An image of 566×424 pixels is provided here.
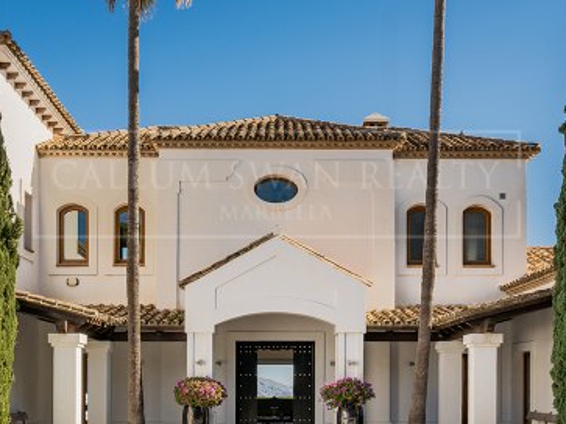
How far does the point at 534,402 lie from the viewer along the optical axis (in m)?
21.6

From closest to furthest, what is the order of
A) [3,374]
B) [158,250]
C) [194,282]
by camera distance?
[3,374] < [194,282] < [158,250]

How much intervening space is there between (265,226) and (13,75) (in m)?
7.14

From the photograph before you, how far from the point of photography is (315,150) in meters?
24.8

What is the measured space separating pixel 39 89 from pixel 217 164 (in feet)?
16.1

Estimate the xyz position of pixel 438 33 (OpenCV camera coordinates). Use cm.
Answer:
(308, -353, 1930)

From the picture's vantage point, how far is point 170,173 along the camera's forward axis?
24791mm

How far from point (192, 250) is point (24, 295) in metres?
5.41

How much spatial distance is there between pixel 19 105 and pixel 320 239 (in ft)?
26.8

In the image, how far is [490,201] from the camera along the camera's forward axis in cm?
2542

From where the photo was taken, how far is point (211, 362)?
20965 millimetres

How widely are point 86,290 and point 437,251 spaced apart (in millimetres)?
9090

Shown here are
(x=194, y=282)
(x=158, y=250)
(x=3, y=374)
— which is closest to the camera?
(x=3, y=374)

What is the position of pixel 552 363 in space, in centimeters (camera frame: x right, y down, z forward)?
(483, 272, 1768)

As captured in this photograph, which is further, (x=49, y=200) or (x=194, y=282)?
(x=49, y=200)

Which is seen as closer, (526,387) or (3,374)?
(3,374)

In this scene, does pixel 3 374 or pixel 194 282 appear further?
pixel 194 282

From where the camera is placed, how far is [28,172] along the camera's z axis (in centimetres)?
2483

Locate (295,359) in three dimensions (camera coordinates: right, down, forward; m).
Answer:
(0.31, 3.66, 24.52)

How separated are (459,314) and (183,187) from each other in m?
7.67

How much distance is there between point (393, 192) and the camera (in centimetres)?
2500

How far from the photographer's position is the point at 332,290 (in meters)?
21.1

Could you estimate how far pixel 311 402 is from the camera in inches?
961
